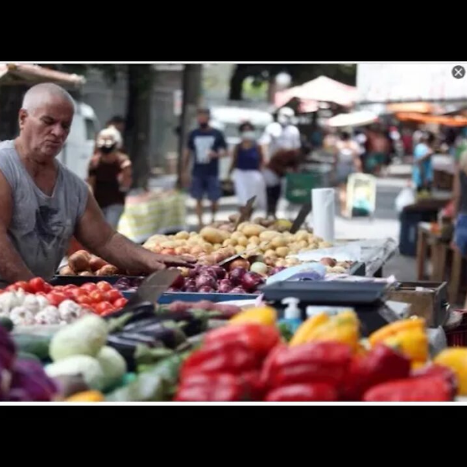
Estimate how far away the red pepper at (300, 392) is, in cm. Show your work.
Edges: (267, 393), (337, 393)
True span: about 21.1 cm
Apparent span = 337 - 267 = 70 px
Focal length: about 1090 px
Depth = focal length * true span / apparent span = 1090 * 21.1 / 70 = 328.6 cm
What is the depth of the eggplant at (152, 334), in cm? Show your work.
Edges: (123, 328), (186, 337)
True span: about 22.3 cm
Apparent span = sqrt((186 - 123)^2 + (337 - 328)^2) = 64 px
Depth = focal length * true span / apparent span = 1090 * 22.3 / 64 = 379.8 cm
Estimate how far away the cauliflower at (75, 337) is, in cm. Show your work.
Edges: (51, 339), (107, 339)
True span: about 18.8 cm
Apparent span = 107 - 51 = 56 px
Depth = focal length * true span / apparent span = 1090 * 18.8 / 56 = 365.9 cm
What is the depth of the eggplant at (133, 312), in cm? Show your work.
Edges: (105, 316), (155, 311)
True span: about 18.9 cm
Apparent span = sqrt((155 - 105)^2 + (316 - 311)^2) = 50 px
Depth = focal length * true span / apparent span = 1090 * 18.9 / 50 = 412.0 cm
